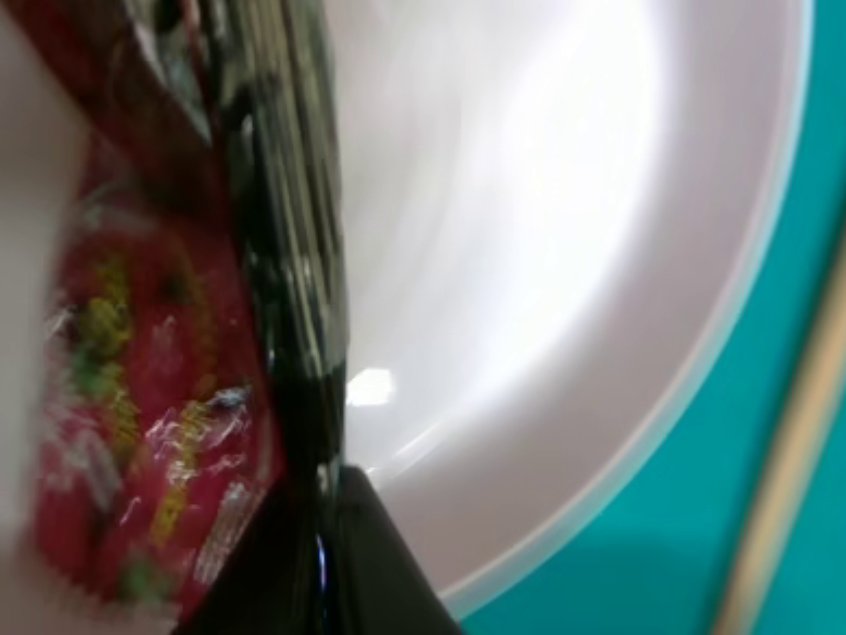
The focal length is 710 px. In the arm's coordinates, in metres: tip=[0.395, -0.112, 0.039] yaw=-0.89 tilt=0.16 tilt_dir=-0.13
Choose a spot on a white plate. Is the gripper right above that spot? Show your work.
White plate: pixel (570, 11)
Going straight down, the gripper lands at: (296, 362)
Offset right in the image ≈ 0.041 m
Offset up in the image ≈ 0.061 m
Image right, in the arm's axes = (cos(yaw), sin(yaw)) = (cos(-0.89), sin(-0.89)) = (0.629, -0.777)
Image up, in the arm's axes = (-sin(yaw), cos(yaw)) = (0.777, 0.629)
Move = offset right · image right + offset up · image up = 0.041 · (0.629, -0.777) + 0.061 · (0.777, 0.629) = (0.073, 0.007) m
Target = tip + move = (0.395, -0.112) + (0.073, 0.007) = (0.468, -0.105) m
Distance to move = √(0.073² + 0.007²) = 0.073 m
Lined up (within 0.02 m)? 0.073 ≥ 0.02, so no
